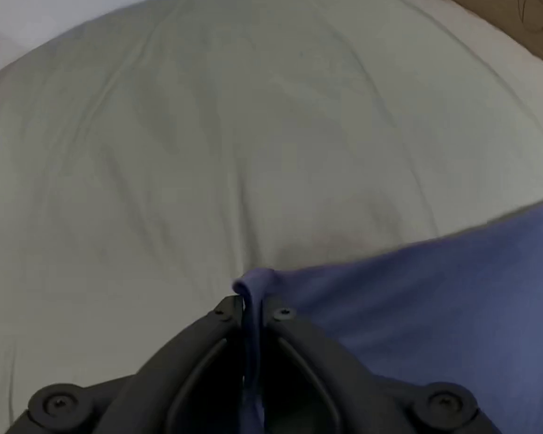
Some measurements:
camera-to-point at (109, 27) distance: 30.7 cm
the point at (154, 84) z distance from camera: 20.4 cm
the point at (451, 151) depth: 16.7 cm
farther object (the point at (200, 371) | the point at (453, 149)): the point at (453, 149)
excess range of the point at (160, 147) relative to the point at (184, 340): 8.9 cm
